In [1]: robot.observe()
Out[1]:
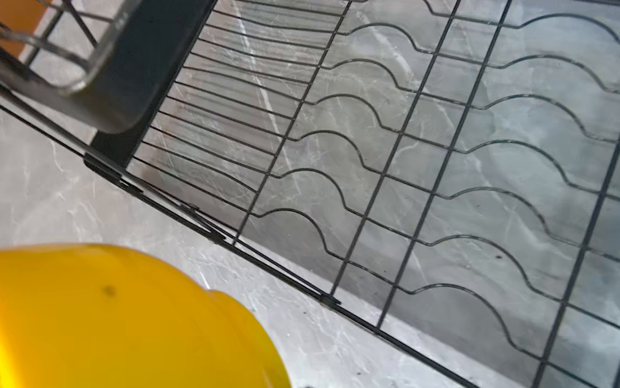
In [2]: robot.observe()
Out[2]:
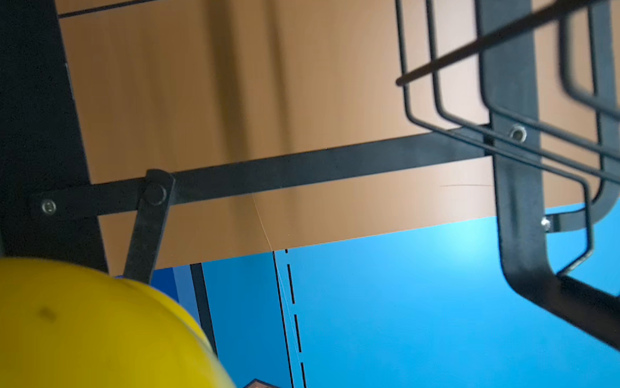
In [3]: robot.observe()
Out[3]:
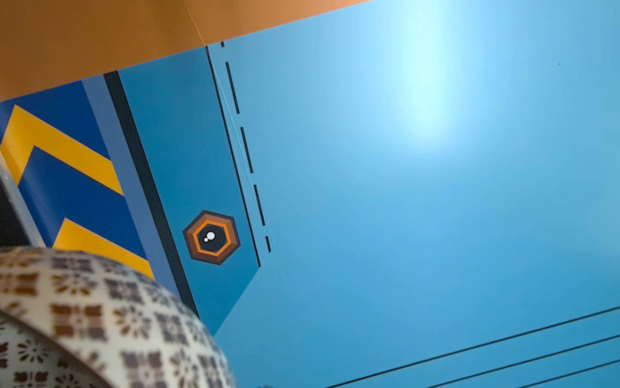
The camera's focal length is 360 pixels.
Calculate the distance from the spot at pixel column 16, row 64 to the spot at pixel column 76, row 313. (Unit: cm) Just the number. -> 25
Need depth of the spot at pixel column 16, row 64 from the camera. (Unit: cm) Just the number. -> 21
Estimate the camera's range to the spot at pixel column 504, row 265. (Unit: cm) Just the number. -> 37
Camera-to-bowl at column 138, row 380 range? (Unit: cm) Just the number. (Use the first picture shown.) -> 5
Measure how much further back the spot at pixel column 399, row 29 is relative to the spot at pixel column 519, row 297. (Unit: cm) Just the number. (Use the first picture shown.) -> 7
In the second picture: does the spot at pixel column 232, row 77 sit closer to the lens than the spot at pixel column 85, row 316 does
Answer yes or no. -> No.
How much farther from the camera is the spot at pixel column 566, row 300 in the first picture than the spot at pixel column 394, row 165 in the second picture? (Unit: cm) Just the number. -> 11
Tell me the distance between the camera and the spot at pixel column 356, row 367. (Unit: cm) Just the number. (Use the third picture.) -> 37
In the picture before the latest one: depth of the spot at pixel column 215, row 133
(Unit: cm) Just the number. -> 29
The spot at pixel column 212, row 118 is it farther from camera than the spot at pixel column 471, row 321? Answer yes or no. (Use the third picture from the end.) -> Yes.
